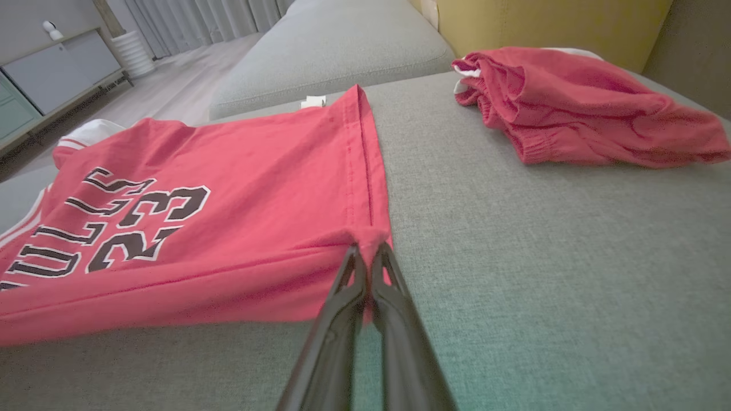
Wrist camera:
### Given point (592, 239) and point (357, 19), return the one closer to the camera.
Point (592, 239) is nearer the lens.

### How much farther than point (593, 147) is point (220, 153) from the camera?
Something like 10.0 cm.

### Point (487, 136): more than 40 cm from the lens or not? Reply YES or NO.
NO.

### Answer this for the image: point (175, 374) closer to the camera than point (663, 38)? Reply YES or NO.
YES.

